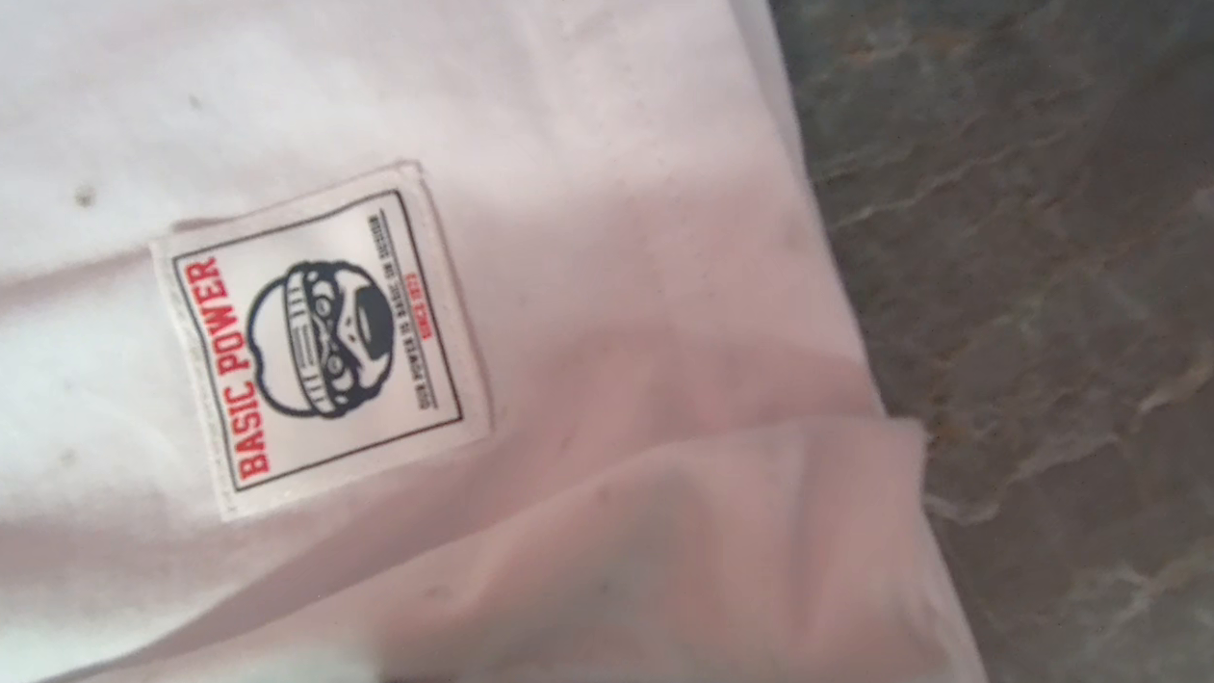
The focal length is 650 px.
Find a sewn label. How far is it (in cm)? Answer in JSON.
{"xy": [311, 291], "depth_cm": 9.4}
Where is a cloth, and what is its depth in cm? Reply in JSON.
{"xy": [48, 30], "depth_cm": 9.3}
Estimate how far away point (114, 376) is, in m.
0.093
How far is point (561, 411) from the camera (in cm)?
9.5
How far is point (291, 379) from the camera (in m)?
0.094
